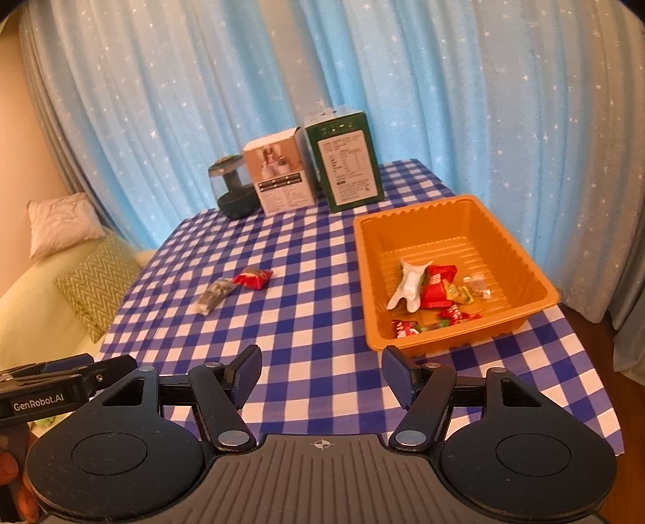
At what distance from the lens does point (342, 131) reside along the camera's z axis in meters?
0.55

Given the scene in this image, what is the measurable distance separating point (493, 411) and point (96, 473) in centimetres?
9.0

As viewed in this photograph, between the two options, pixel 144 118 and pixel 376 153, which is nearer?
pixel 376 153

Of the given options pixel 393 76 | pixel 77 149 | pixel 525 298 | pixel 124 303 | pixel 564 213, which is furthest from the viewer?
pixel 77 149

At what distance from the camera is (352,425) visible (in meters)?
0.29

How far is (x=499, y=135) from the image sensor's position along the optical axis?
0.71 m

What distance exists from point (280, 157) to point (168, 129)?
669 mm

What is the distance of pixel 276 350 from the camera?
0.40 meters

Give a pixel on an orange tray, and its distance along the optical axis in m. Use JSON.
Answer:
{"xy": [520, 258], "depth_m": 0.312}

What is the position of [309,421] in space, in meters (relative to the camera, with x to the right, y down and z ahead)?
(-0.013, 0.154, 0.304)

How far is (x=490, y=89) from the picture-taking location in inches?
24.81

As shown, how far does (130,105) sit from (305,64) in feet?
2.58

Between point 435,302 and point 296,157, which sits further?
point 296,157

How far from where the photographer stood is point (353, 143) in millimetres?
565

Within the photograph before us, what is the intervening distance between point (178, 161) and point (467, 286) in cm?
115.2

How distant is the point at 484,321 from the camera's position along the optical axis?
263 mm

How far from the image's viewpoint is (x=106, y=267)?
1.16 meters

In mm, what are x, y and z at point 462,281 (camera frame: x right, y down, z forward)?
(201, 2, 399)
